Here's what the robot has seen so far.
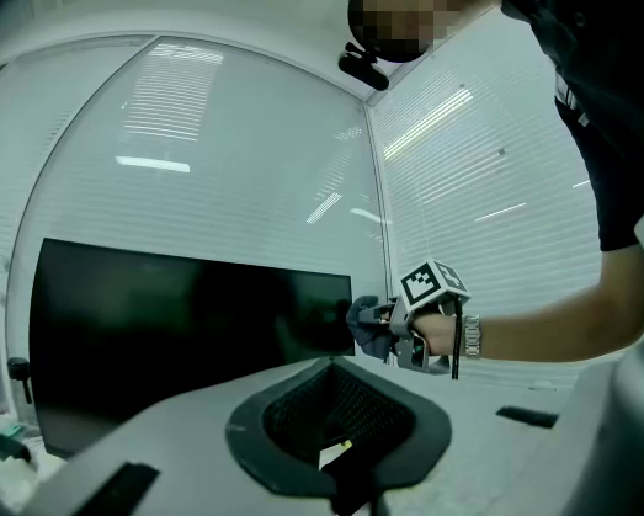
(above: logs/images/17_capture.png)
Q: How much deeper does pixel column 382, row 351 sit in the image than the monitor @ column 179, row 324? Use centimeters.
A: 7.5 centimetres
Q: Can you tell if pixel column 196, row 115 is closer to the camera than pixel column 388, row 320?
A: no
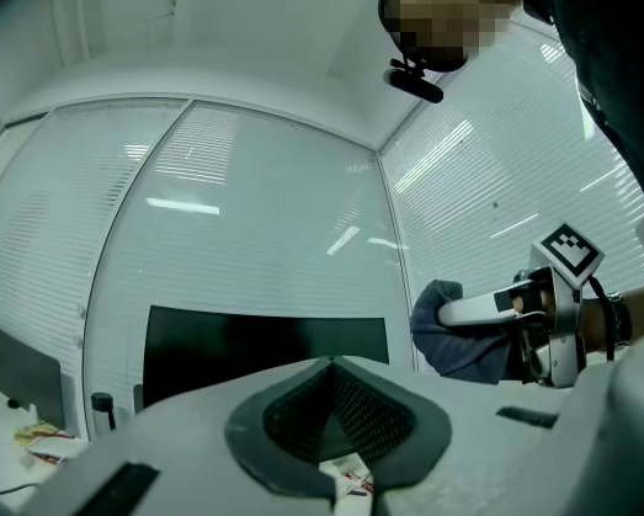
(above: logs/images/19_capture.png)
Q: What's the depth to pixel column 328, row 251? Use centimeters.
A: 77.5 centimetres
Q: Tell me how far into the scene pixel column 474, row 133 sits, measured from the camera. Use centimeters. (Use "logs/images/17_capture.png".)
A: 44.5 centimetres
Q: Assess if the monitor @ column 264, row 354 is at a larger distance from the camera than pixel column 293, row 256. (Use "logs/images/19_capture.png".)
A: no
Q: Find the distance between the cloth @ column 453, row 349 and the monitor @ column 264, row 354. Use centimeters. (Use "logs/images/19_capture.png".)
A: 37.5 centimetres
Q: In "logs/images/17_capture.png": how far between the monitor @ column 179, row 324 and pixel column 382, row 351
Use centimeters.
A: 34.4 centimetres
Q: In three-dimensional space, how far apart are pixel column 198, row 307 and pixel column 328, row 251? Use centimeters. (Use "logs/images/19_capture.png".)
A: 52.2 centimetres
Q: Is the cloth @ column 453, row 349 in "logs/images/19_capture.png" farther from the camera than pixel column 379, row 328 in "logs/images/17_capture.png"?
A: no
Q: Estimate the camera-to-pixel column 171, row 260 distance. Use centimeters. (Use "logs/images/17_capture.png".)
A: 24.9 centimetres
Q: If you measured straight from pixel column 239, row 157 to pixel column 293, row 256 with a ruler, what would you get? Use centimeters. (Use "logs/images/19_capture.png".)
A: 54.2 centimetres
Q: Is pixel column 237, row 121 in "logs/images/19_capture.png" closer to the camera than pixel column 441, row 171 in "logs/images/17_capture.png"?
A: no
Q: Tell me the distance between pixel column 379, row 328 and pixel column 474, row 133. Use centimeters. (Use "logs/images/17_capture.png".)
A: 68.5 centimetres
